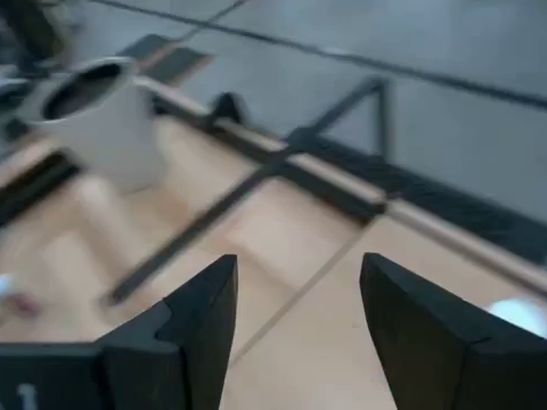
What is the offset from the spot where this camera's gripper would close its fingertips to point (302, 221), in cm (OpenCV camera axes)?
(2.3, -0.1, 28.8)

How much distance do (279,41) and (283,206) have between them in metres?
2.435

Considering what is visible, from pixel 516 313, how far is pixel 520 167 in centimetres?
145.3

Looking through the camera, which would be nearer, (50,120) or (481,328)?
(481,328)

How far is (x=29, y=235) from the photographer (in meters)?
0.499

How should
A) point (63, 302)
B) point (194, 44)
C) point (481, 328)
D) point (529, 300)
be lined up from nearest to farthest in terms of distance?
1. point (481, 328)
2. point (529, 300)
3. point (63, 302)
4. point (194, 44)

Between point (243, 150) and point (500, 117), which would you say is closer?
point (243, 150)

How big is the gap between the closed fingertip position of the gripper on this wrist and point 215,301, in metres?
0.039

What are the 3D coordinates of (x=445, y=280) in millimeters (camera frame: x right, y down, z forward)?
(126, 56, 273)

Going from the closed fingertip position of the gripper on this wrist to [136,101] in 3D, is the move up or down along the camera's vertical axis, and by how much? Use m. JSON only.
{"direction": "up", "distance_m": 0.142}

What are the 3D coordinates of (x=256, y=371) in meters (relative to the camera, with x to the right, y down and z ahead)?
(-0.012, 0.120, 0.263)

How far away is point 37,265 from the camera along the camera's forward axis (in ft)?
1.495

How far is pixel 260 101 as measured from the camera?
7.095 feet

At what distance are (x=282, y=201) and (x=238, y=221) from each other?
0.179ft

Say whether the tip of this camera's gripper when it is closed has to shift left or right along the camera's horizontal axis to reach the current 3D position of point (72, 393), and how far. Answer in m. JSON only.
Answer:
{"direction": "left", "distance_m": 0.028}

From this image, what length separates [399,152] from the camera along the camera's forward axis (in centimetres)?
159.4

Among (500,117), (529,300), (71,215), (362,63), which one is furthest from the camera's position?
(362,63)

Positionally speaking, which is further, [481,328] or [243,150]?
[243,150]

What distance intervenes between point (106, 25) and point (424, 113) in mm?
3359

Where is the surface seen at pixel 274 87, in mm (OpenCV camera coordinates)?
(1, -713, 2237)

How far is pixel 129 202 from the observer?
19.39 inches

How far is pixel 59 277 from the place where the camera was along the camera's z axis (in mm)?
435

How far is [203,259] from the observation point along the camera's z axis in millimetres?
399

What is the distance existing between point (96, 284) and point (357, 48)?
7.287 ft

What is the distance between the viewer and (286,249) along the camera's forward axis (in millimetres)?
380

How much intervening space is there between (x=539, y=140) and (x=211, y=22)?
2.630 metres

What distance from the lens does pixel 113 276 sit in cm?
41.5
